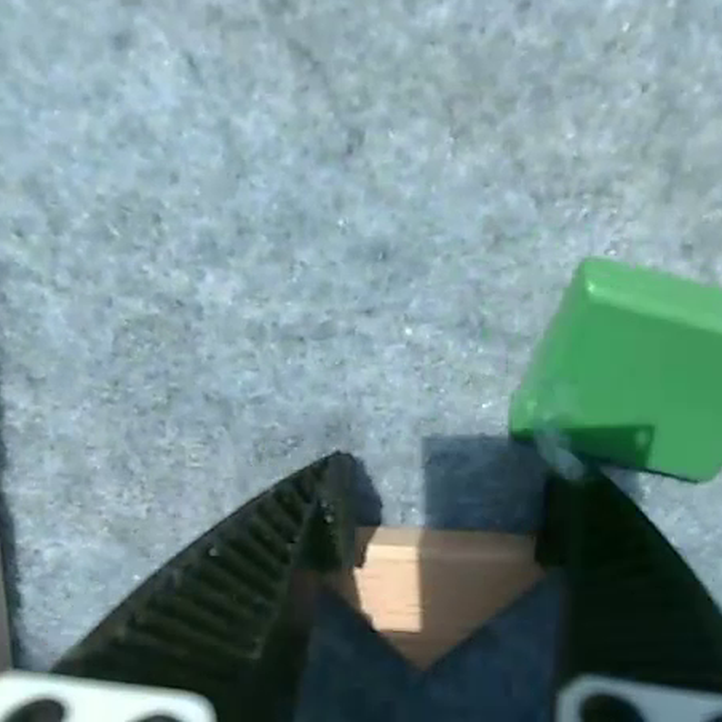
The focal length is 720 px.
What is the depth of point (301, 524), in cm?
10.5
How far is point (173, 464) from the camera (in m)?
0.125
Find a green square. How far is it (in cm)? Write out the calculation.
Location: (658, 369)
Edge pixels: (646, 468), (696, 283)
Apparent size = sqrt((696 - 646)^2 + (468 - 283)^2) = 192 px
True size ≈ 3.1 cm
Depth = focal length * true size / apparent size = 720 * 3.1 / 192 = 11.6 cm
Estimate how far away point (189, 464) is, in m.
0.125
